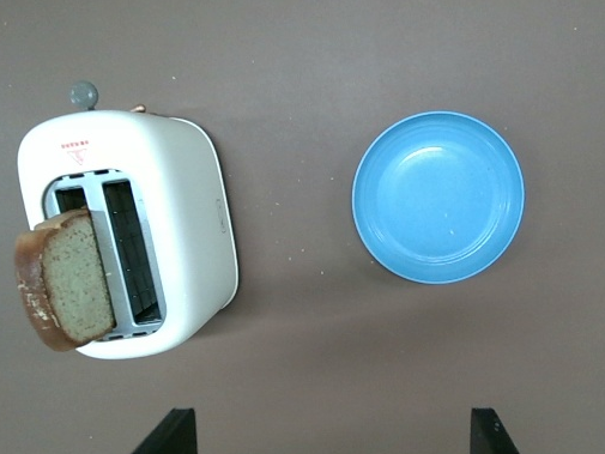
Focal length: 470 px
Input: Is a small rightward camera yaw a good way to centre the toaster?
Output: No
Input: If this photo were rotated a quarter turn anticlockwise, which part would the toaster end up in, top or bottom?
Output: Bottom
